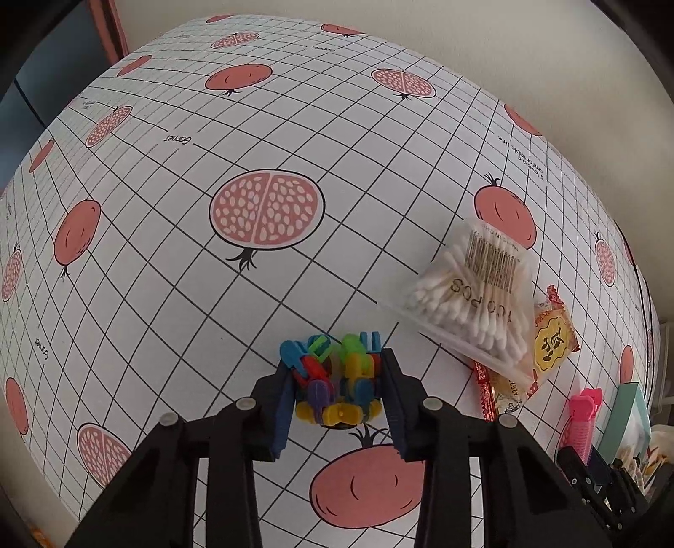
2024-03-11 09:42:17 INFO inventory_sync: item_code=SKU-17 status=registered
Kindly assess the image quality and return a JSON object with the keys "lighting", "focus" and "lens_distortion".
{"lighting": "somewhat dim indoor light", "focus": "mostly clear, slightly soft", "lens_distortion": "noticeable wide-angle curvature"}
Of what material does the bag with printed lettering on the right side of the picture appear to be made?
Clear, thin plastic
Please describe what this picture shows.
A pair of black gripper fingers is positioned around a cluster of small multicoloured pieces above a white gridded cloth printed with pink fruit, with a bag of cotton swabs, brightly wrapped items and a pink object to the right.
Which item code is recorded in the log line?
SKU-17
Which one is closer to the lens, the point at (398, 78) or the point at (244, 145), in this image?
the point at (244, 145)
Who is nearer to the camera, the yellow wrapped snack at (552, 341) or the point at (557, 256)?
the yellow wrapped snack at (552, 341)
